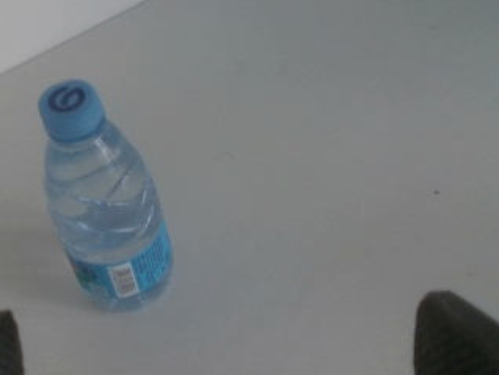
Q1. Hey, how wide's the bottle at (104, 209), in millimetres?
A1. For the bottle at (104, 209), the width is 58 mm.

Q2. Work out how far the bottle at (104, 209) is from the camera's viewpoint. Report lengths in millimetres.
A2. Relative to the camera, the bottle at (104, 209) sits at a depth of 380 mm.

